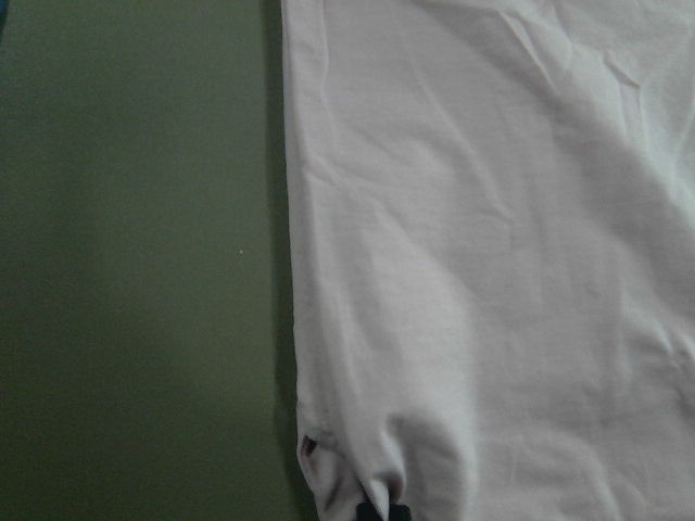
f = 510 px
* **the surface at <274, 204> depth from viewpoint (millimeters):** 182
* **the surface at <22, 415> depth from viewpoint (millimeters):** 161
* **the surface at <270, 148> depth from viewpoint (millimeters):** 186
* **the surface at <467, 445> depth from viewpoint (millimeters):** 169
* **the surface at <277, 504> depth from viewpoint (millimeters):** 164
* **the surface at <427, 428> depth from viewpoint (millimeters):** 165
